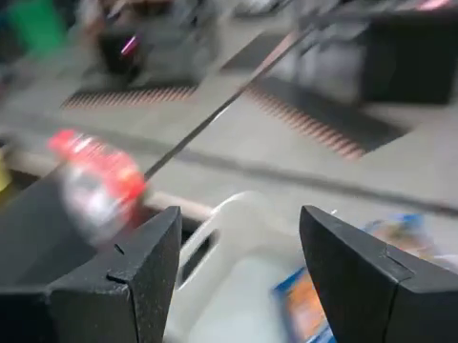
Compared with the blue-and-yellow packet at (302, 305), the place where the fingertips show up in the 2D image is higher.
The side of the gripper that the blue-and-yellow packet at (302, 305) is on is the right.
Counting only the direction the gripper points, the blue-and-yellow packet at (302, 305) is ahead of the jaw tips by 4.0 inches.
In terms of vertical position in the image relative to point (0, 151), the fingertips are further down.
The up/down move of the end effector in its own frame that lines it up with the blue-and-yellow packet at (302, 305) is 5.4 inches down.
